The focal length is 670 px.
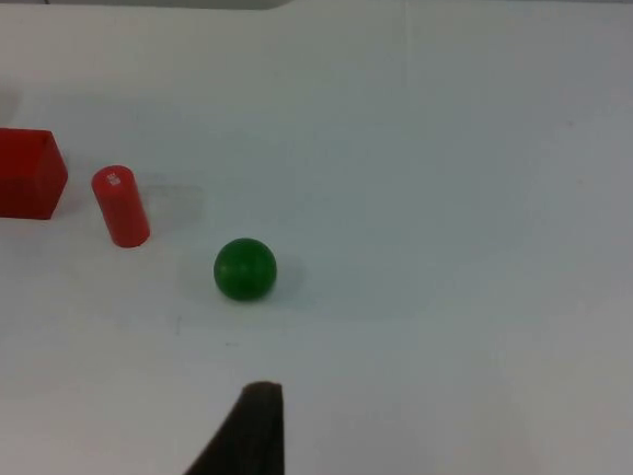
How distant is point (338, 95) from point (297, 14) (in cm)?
14.3

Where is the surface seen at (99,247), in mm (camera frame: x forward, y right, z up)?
(501, -163, -8)

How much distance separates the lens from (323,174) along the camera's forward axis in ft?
1.82

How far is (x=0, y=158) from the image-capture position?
19.38 inches

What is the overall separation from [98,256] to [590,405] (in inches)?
13.92

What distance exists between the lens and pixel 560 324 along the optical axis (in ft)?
1.51

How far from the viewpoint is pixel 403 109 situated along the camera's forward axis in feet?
2.01

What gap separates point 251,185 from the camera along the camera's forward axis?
547 millimetres

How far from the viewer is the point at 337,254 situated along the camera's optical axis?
50.0cm

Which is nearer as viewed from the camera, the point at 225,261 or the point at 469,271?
the point at 225,261

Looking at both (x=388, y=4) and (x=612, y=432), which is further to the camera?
(x=388, y=4)

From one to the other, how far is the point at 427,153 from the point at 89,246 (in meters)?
0.29

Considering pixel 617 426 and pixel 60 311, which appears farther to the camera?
pixel 60 311

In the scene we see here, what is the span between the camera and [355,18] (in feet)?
2.33

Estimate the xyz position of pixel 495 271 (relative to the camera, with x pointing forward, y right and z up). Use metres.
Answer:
(0.490, 0.131, -0.025)

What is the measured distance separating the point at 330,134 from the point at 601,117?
24.5 cm

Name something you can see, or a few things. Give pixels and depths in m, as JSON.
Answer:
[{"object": "ball", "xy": [245, 268], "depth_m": 0.449}]

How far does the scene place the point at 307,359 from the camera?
1.445 ft
